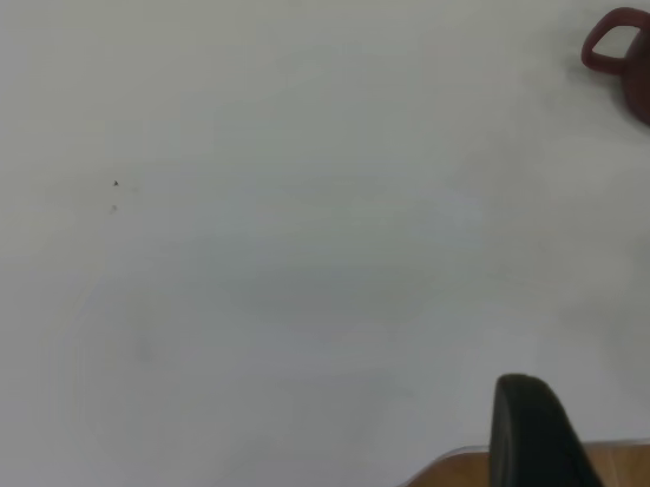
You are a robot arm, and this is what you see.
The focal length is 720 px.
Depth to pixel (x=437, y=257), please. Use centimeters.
roughly 52.0 cm
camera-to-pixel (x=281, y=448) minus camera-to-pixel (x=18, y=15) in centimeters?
roughly -17.0 cm
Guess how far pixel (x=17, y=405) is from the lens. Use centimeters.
roughly 48.0 cm
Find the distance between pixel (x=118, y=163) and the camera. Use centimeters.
roughly 56.2 cm
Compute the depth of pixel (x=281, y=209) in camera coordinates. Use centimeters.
roughly 54.1 cm
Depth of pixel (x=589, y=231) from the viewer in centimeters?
roughly 52.6 cm
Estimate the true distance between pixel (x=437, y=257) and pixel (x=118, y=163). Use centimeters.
roughly 25.3 cm
